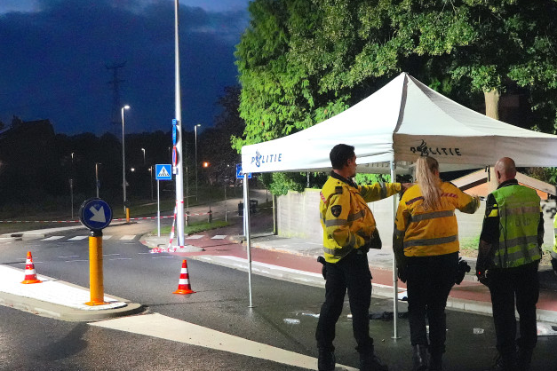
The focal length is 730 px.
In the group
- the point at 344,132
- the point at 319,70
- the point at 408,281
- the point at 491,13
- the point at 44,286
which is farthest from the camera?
the point at 319,70

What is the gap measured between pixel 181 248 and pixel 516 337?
1533 centimetres

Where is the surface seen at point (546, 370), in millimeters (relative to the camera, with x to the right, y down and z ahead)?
(2486, 1720, 6432)

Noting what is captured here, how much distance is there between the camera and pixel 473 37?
664 inches

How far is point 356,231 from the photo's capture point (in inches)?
237

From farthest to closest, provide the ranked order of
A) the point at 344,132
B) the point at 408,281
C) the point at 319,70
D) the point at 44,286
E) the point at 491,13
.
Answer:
the point at 319,70, the point at 491,13, the point at 44,286, the point at 344,132, the point at 408,281

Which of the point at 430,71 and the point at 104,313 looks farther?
the point at 430,71

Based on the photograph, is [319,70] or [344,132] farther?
[319,70]

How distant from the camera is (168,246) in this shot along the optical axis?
22805 millimetres

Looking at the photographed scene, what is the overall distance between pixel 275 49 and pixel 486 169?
10.1m

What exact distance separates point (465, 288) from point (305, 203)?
43.5 ft

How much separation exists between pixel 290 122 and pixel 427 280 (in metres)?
19.0

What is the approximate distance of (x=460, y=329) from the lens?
863 cm

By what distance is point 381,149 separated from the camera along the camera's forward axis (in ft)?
26.2

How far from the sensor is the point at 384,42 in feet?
64.4

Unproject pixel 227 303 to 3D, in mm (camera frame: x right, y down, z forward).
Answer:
(-754, 1783, 11077)

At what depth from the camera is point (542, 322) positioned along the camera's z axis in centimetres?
896

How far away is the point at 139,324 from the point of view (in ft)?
30.5

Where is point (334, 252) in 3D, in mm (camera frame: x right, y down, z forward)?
(472, 564, 6076)

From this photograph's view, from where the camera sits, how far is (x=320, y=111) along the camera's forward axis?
23280 millimetres

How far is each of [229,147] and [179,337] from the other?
4384 cm

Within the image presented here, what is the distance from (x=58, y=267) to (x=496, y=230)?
1281 cm

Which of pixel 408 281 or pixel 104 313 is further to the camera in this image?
pixel 104 313
